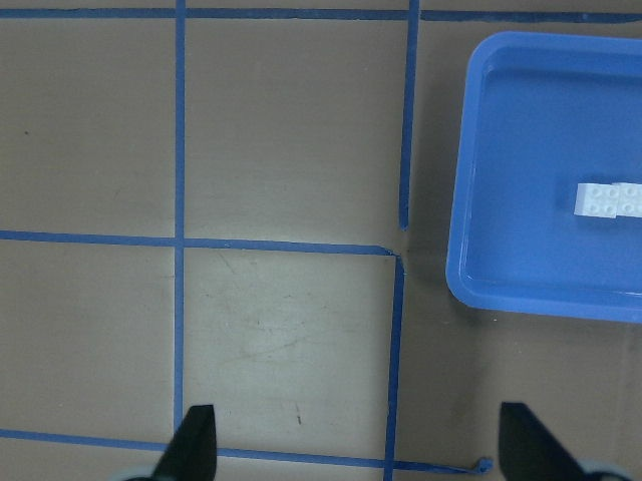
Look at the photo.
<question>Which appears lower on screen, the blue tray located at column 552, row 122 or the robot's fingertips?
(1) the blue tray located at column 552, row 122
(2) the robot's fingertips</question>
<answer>(2) the robot's fingertips</answer>
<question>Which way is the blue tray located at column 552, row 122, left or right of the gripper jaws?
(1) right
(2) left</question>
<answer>(1) right</answer>
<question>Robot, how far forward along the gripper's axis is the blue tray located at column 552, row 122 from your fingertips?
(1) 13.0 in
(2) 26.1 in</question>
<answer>(1) 13.0 in</answer>
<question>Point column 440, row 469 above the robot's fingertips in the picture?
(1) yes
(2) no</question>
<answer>(2) no</answer>
